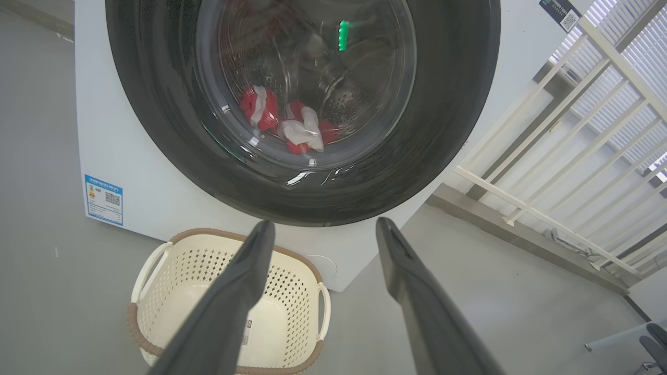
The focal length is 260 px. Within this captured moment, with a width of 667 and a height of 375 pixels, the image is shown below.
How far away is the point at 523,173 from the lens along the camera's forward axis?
1402 mm

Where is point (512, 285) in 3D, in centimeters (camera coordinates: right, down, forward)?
(84.9, 40.4, 119.0)

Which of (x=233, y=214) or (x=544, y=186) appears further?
(x=544, y=186)

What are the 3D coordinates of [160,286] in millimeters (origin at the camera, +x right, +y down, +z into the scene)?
(-273, 136, 392)

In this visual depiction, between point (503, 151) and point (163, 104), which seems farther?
point (503, 151)

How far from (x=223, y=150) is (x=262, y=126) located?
0.074 metres

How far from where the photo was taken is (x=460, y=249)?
120.1 centimetres

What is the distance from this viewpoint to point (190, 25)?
1.026 ft

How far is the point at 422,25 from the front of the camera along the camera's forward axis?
0.313m

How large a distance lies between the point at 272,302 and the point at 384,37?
21.08 inches

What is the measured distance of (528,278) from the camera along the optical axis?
130.7 cm

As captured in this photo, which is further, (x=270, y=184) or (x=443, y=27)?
(x=270, y=184)

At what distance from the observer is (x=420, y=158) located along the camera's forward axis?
387 millimetres

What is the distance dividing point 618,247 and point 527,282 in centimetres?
101.2

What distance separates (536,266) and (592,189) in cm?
55.4

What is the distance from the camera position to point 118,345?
14.55 inches

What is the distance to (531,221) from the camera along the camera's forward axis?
1.555m

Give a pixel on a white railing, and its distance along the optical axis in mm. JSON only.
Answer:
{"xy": [547, 155], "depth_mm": 1310}
